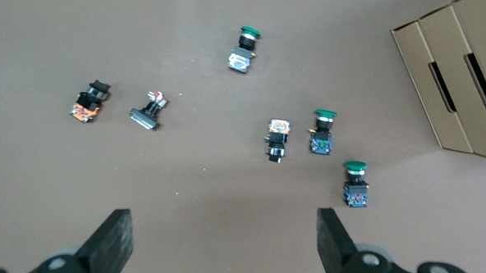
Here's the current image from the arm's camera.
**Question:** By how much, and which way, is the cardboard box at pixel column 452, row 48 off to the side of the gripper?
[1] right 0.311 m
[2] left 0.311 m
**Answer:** [1]

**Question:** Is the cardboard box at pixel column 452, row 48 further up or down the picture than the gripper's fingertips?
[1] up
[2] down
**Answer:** [1]

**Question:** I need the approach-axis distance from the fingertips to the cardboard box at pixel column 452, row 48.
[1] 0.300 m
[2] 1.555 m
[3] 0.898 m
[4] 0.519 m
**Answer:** [1]

